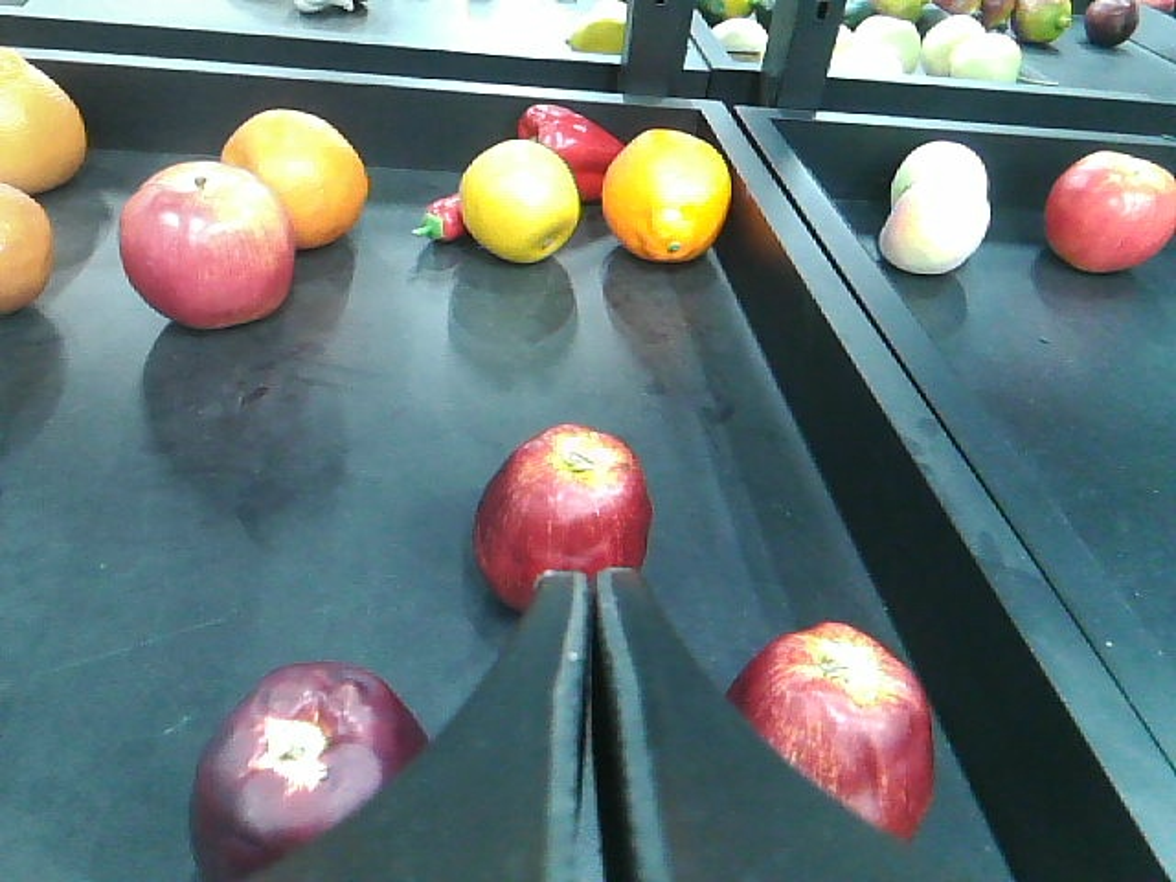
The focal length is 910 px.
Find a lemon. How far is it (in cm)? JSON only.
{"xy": [520, 197], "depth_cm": 61.5}
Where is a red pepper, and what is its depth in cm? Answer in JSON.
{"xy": [585, 146], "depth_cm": 72.4}
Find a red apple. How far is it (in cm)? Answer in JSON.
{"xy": [827, 693], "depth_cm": 29.4}
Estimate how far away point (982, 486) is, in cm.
40.3
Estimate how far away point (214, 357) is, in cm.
53.6
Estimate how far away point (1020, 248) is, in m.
0.780
